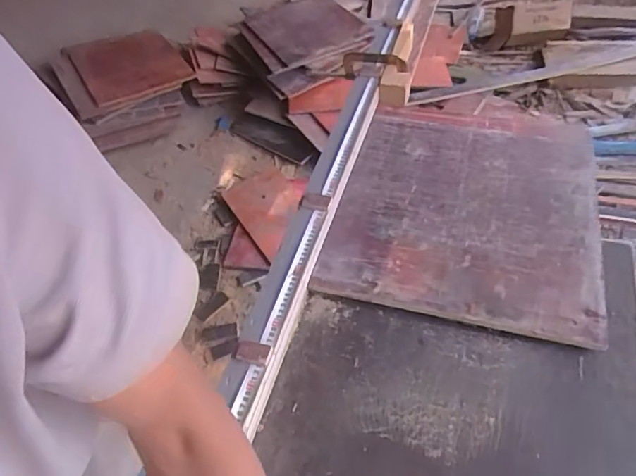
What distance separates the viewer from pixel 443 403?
695mm

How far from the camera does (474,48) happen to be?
2393 mm

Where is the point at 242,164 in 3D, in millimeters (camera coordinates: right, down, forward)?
(-319, -313, 2085)

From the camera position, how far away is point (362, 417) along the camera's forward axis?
2.269ft

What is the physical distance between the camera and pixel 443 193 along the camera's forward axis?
919 millimetres

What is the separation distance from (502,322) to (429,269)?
0.139m

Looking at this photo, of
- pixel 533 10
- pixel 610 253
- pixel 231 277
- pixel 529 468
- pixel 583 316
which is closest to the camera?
pixel 529 468

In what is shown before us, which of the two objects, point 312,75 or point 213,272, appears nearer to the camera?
point 213,272

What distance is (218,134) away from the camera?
2.166 meters

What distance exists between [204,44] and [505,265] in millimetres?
1927

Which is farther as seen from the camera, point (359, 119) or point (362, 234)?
point (359, 119)

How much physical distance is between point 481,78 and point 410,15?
3.211 feet

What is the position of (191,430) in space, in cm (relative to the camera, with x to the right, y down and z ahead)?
(-8.4, 12.8, 32.6)

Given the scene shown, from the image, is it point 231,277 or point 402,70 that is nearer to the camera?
point 402,70

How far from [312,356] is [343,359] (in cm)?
4.9

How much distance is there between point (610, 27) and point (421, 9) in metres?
1.519

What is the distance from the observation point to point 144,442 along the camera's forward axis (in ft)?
1.094

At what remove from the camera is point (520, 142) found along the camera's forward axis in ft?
3.270

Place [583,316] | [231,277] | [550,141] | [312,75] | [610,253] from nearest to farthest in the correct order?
1. [583,316]
2. [610,253]
3. [550,141]
4. [231,277]
5. [312,75]

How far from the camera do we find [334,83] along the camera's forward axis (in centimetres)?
205.7

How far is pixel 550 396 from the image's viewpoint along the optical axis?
2.234ft

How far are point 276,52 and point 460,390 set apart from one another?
5.762 ft

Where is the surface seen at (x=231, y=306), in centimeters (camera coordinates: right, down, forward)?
(-29.2, 23.3, 166.0)
